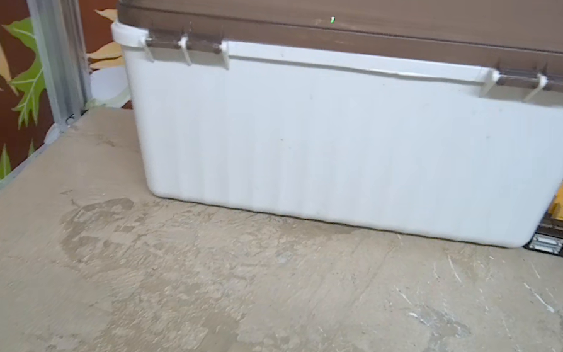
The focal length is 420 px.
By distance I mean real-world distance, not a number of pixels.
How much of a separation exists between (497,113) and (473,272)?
113 millimetres

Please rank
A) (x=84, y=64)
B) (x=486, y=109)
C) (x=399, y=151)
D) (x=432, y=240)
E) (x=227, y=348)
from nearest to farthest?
(x=227, y=348) < (x=486, y=109) < (x=399, y=151) < (x=432, y=240) < (x=84, y=64)

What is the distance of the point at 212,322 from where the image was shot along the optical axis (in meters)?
0.261

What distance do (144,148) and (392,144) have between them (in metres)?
0.185

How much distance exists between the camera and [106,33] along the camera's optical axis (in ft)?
1.647

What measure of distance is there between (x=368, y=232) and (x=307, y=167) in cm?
7.7

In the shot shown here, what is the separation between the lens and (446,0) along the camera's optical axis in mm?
250

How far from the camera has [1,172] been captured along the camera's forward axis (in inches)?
17.08

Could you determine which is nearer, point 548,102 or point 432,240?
point 548,102

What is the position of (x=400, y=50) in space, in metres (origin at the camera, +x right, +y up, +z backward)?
(0.071, 0.071, -0.260)

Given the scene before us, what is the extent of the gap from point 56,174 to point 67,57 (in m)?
0.176

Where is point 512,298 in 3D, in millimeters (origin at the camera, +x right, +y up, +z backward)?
(160, -80, -298)

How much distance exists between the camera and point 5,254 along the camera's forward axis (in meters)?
0.293

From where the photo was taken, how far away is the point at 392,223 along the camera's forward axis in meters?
0.333

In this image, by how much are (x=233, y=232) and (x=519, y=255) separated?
0.223 m

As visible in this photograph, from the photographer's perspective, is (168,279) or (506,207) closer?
(168,279)

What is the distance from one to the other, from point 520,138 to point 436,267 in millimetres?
102

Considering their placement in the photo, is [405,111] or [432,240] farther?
[432,240]

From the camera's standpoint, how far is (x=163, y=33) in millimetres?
269

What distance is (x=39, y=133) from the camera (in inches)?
19.44

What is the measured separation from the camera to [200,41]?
10.43 inches

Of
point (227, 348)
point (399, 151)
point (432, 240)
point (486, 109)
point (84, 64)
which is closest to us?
point (227, 348)

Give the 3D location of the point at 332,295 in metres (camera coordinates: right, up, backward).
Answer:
(0.034, -0.076, -0.287)
